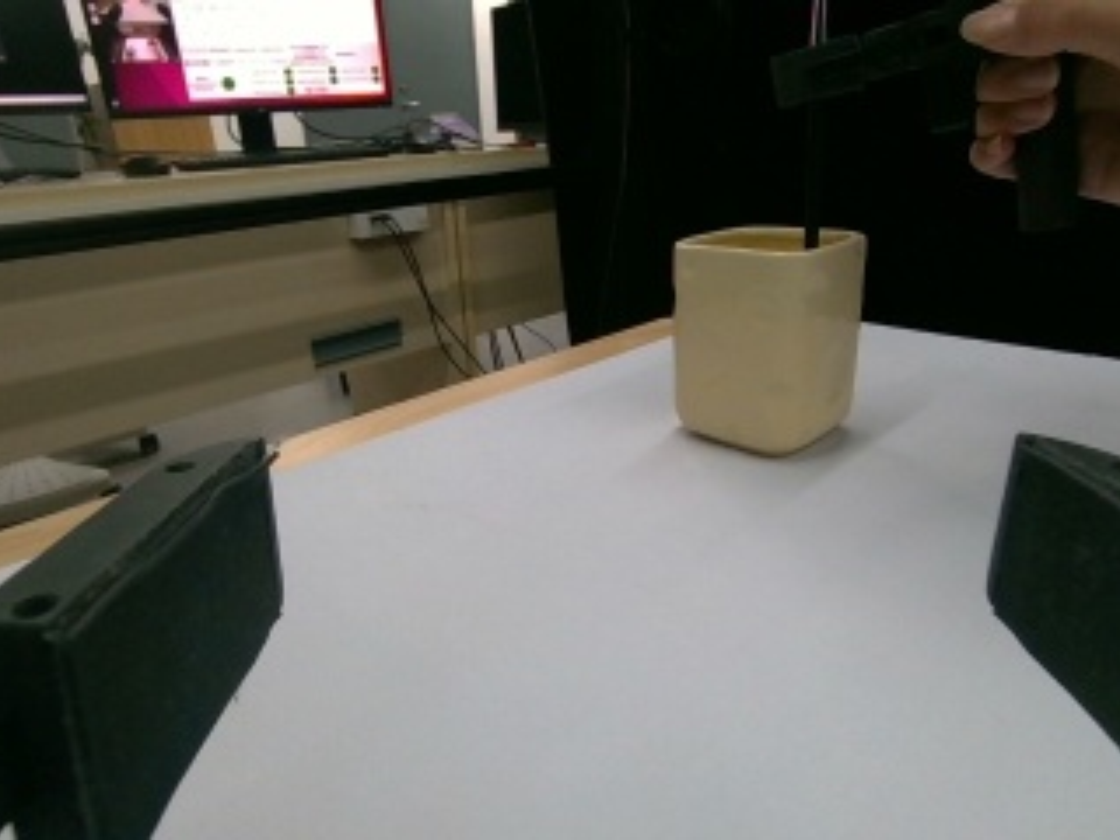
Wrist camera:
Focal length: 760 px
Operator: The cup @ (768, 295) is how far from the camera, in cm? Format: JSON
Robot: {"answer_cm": 37.2}
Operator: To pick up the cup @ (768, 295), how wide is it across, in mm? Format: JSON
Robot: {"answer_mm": 95}
